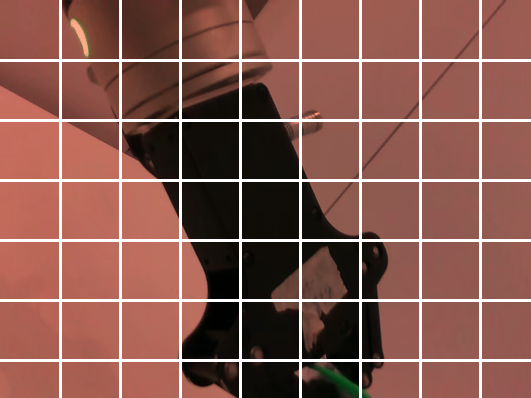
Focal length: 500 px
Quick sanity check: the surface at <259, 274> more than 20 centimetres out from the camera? No.
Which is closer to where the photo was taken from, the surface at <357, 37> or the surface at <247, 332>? The surface at <247, 332>.
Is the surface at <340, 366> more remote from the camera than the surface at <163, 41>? Yes.
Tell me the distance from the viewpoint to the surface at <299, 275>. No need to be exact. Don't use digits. Twelve centimetres.
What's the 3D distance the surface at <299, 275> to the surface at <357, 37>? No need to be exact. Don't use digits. Fifty centimetres.
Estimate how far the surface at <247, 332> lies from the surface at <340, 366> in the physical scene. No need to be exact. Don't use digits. Four centimetres.
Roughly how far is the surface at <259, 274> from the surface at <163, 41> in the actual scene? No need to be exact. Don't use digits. Five centimetres.
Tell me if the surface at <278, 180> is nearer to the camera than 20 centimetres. Yes.
